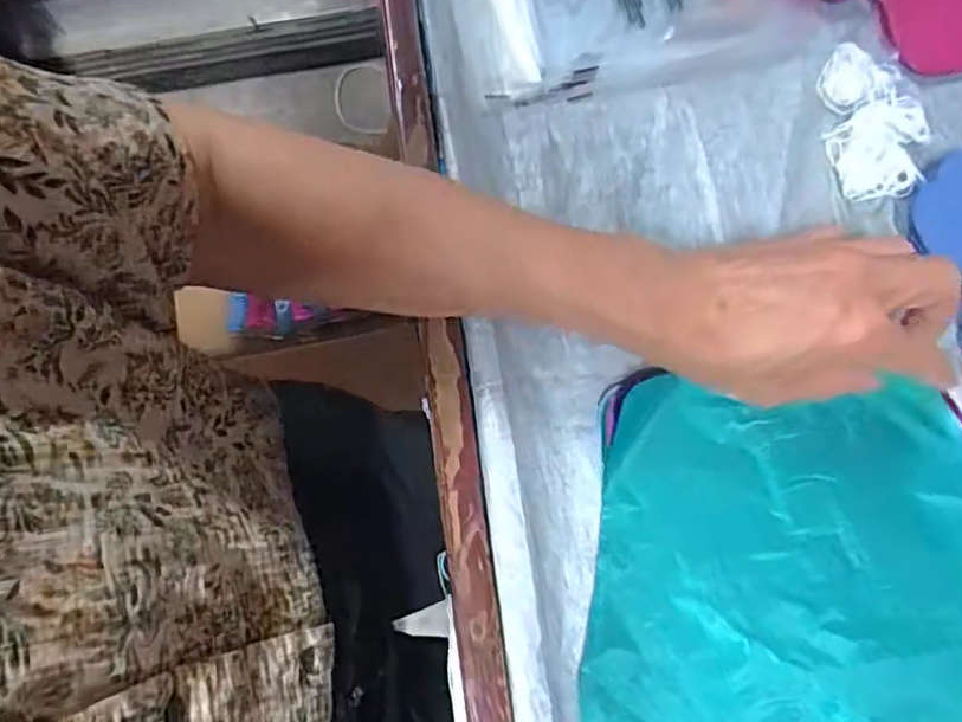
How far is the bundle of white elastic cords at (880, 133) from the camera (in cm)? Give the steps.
Endpoints: (850, 42), (873, 203)
True size ≈ 9.1 cm
Size in the image = √((873 − 850)² + (203 − 42)²) = 163 px
Focal length ≈ 680 px
Depth = focal length × true size / size in the image = 680 × 9.1 / 163 = 38.0 cm
